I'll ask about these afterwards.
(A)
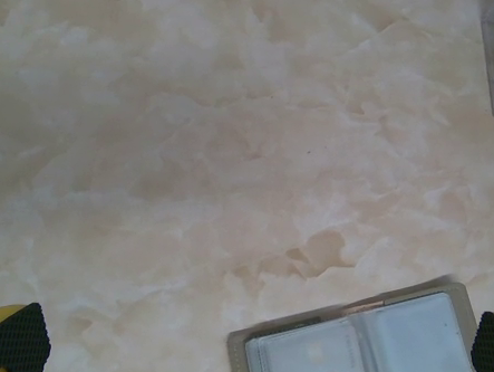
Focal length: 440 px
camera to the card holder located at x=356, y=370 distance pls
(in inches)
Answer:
The camera sees the card holder located at x=356, y=370 at a depth of 10.2 in.
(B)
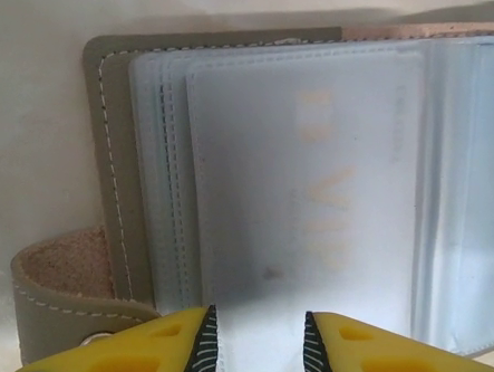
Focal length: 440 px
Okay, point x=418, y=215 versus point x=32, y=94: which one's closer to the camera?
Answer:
Between point x=32, y=94 and point x=418, y=215, the nearer to the camera turns out to be point x=32, y=94.
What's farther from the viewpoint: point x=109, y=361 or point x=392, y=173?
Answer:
Ranking point x=109, y=361 and point x=392, y=173 by depth, the farther comes out as point x=392, y=173.
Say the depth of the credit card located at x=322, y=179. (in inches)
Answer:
As far as I can tell, the credit card located at x=322, y=179 is 4.1 in from the camera.
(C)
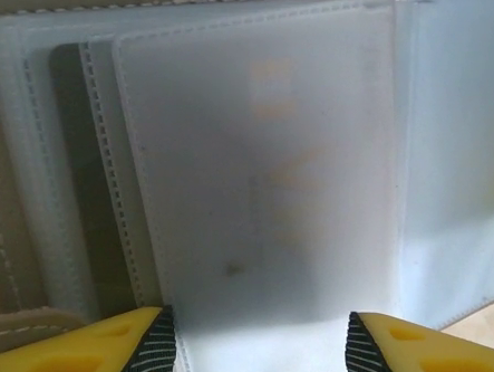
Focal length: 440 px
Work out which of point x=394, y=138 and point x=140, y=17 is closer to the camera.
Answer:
Comparing point x=394, y=138 and point x=140, y=17, the smaller distance from the camera belongs to point x=140, y=17.
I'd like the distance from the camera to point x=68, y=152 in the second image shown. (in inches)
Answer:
The distance from the camera to point x=68, y=152 in the second image shown comes out to 3.8 in.
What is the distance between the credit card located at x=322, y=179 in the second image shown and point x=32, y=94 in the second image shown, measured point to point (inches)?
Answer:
Measured point to point, the credit card located at x=322, y=179 in the second image shown and point x=32, y=94 in the second image shown are 2.6 in apart.
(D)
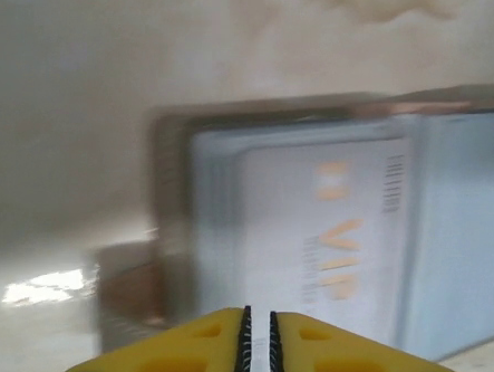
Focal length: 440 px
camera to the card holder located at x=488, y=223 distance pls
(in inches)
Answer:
The card holder located at x=488, y=223 appears at a camera distance of 6.2 in.
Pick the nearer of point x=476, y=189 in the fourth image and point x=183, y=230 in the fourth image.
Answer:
Comparing point x=476, y=189 in the fourth image with point x=183, y=230 in the fourth image, the nearer to the camera is point x=183, y=230 in the fourth image.
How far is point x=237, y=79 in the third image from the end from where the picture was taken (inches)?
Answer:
The distance from the camera to point x=237, y=79 in the third image from the end is 3.7 in.
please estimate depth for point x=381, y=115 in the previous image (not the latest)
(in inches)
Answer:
From the lens, point x=381, y=115 in the previous image (not the latest) is about 3.9 in away.
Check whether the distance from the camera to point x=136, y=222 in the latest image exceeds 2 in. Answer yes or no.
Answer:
Yes
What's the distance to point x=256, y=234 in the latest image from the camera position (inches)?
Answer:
The depth of point x=256, y=234 in the latest image is 4.9 in.
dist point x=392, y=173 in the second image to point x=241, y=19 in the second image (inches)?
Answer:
distance from point x=392, y=173 in the second image to point x=241, y=19 in the second image is roughly 2.1 in
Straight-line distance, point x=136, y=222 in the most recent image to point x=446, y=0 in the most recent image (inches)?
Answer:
From point x=136, y=222 in the most recent image to point x=446, y=0 in the most recent image it is 4.6 in.
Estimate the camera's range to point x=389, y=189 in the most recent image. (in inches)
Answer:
Measured from the camera, point x=389, y=189 in the most recent image is 5.4 in away.
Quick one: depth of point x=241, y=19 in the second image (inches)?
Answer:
The distance between the lens and point x=241, y=19 in the second image is 3.8 in.
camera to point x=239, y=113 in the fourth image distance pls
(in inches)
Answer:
The depth of point x=239, y=113 in the fourth image is 4.8 in.
